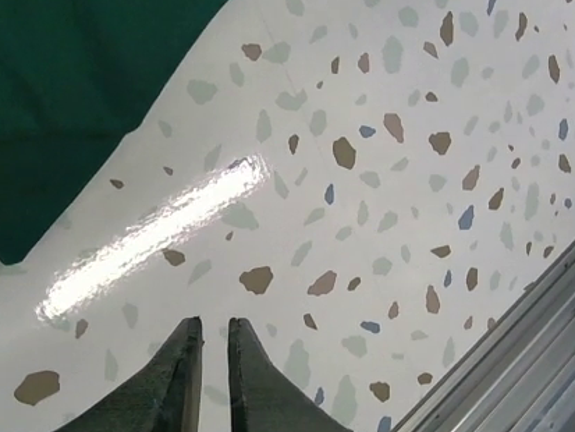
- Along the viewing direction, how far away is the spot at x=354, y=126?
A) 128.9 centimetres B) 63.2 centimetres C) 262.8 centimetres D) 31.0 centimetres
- D)
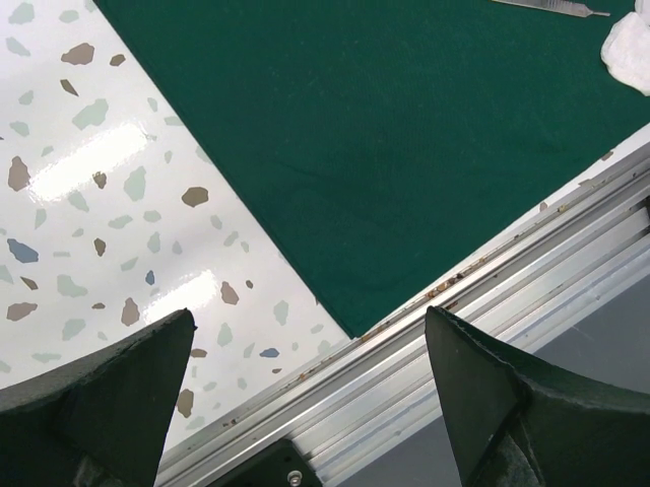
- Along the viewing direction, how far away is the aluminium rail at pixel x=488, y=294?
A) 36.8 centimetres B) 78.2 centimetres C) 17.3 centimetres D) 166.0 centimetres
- A)
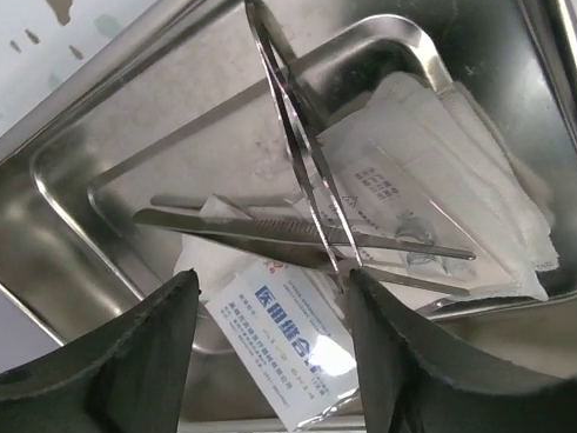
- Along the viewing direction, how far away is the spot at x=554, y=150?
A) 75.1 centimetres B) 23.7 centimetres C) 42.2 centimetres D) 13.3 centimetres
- D)
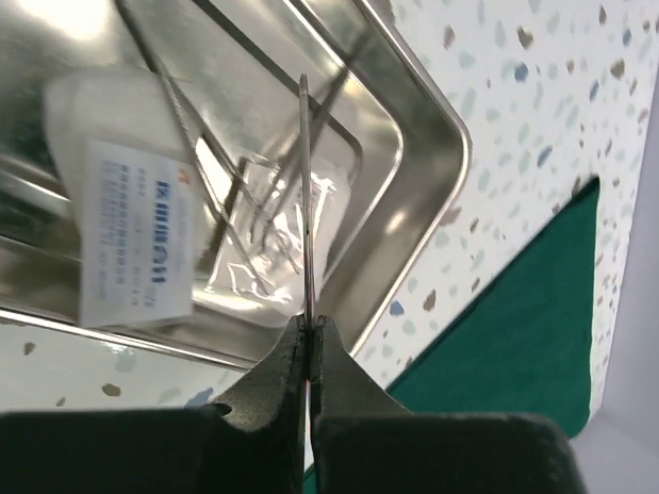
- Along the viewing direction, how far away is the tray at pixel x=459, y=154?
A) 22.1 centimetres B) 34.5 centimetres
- A)
